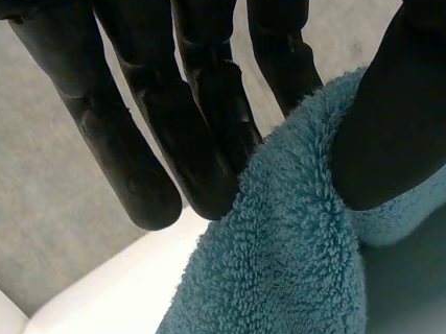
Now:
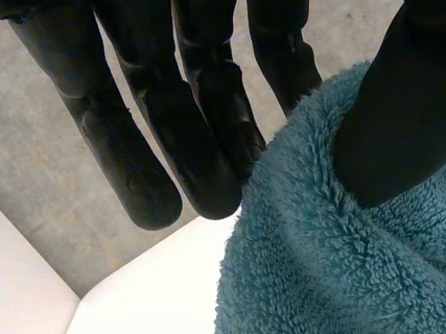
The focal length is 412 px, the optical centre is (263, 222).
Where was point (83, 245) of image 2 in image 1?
[31, 265]
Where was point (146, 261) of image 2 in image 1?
[95, 278]
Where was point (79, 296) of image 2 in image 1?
[28, 316]
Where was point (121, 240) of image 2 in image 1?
[71, 258]
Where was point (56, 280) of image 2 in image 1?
[4, 300]
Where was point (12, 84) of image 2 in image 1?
out of view
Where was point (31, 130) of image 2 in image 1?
out of view
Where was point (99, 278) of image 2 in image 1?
[49, 296]
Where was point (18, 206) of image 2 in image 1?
out of view
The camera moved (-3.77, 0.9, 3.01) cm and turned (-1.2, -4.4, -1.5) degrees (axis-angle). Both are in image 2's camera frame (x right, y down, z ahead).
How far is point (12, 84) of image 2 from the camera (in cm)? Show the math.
Match in image 1: out of view, so can't triangulate
Depth by eye ≈ 62.0 cm
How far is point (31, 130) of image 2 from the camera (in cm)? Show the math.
Match in image 1: out of view, so can't triangulate
Depth by eye ≈ 64.4 cm
